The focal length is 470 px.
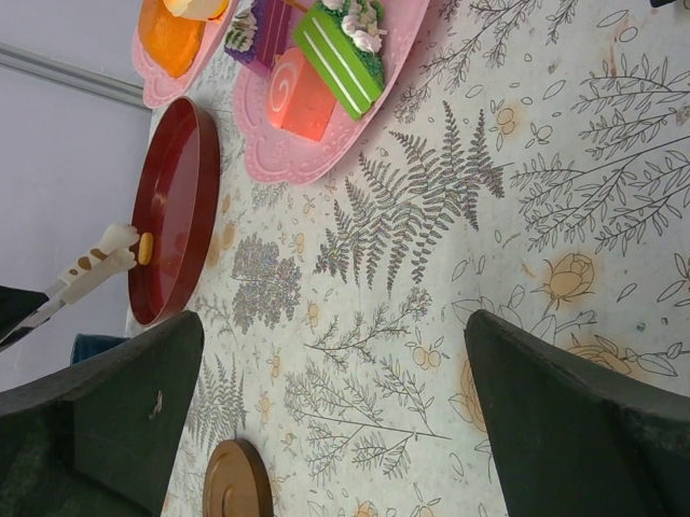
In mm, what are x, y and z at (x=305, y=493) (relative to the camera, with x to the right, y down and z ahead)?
(-26, 156, 304)

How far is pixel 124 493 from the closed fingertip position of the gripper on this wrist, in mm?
75

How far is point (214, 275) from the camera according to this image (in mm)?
487

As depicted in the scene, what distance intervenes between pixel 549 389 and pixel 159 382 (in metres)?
0.088

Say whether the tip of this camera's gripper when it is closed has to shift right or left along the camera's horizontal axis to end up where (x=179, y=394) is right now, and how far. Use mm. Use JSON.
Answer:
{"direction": "left", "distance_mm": 42}

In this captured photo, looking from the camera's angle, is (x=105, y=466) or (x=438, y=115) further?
(x=438, y=115)

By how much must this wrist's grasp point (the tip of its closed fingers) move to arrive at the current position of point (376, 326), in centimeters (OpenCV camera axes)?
(2.2, 2.0, 12.3)

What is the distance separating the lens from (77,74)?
80.9 cm

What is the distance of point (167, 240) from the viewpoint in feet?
2.081

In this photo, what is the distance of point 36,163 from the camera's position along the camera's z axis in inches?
30.28

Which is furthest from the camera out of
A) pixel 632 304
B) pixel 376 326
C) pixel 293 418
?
pixel 293 418

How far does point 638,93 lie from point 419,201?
0.112 meters

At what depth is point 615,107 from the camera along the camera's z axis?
0.594 ft

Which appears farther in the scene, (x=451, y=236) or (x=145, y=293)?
(x=145, y=293)

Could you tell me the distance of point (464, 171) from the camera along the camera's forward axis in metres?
0.237

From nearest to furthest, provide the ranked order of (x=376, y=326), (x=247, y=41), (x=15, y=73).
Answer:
1. (x=376, y=326)
2. (x=247, y=41)
3. (x=15, y=73)

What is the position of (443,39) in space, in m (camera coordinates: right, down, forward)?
(0.055, -0.123, 0.263)

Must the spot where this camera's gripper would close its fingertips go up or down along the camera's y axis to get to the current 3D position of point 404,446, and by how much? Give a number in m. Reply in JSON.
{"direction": "down", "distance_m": 0.078}

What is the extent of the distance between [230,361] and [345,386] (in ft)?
0.570

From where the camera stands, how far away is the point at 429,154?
0.259m

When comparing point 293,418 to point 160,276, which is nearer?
point 293,418

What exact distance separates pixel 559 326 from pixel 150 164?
66.2 centimetres

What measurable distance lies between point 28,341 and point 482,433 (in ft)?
2.571

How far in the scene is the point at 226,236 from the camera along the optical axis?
0.472 m

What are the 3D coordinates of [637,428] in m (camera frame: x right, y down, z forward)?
(0.041, 0.024, 0.066)

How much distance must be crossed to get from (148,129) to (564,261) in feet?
2.895

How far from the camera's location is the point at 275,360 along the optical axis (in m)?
0.360
